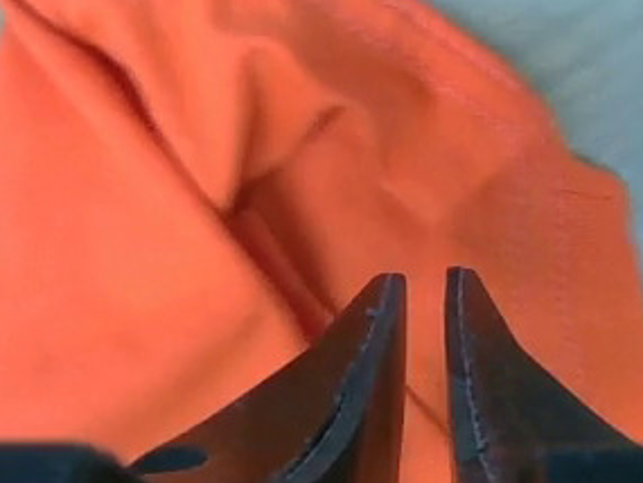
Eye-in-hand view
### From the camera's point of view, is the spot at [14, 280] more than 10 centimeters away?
Yes.

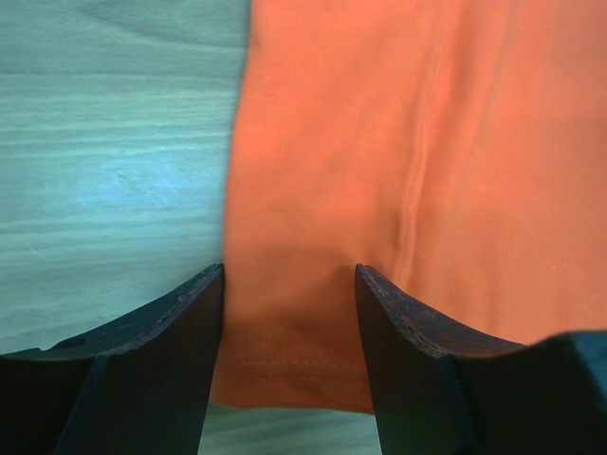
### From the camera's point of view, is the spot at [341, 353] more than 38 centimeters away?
No.

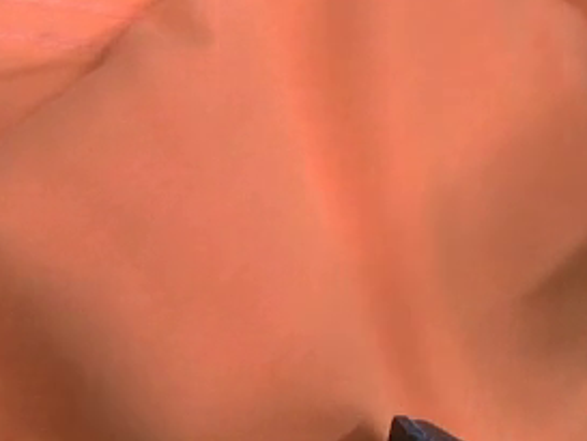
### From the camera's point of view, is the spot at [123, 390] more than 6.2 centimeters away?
Yes.

